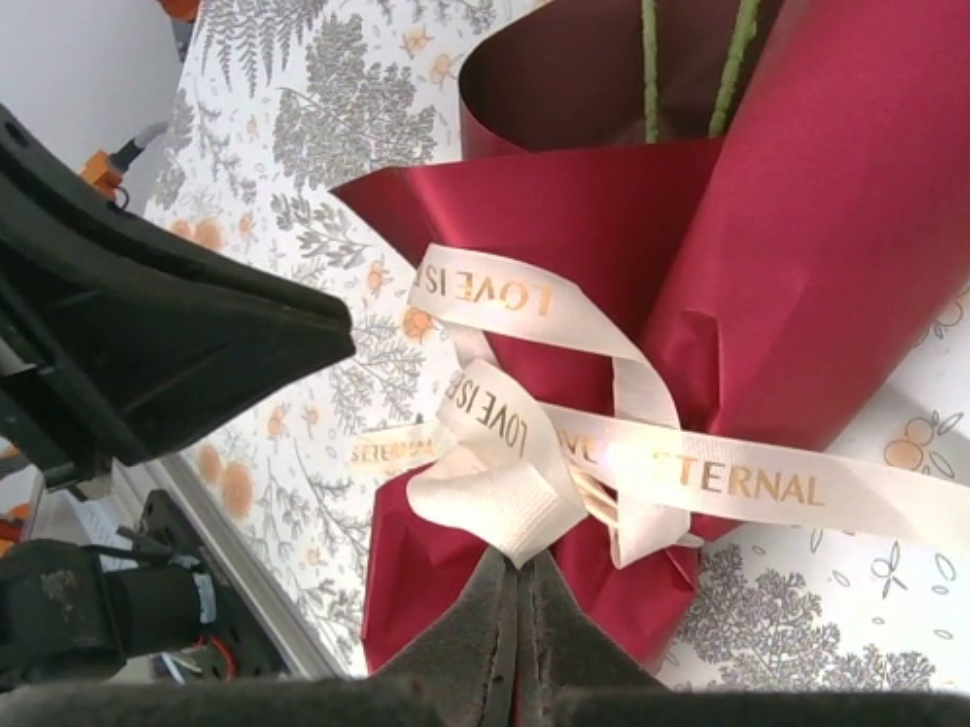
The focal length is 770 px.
1. 5 cm forward along the gripper axis — would that still leave it short of the red paper at (900, 127)?
Yes
2. the depth at the thin cream ribbon at (512, 490)?
The z-distance from the camera to the thin cream ribbon at (512, 490) is 13.7 cm.
3. lateral offset of the red paper at (900, 127) from the gripper fingers?
The side-to-side move that centers the gripper on the red paper at (900, 127) is 9.4 cm right.
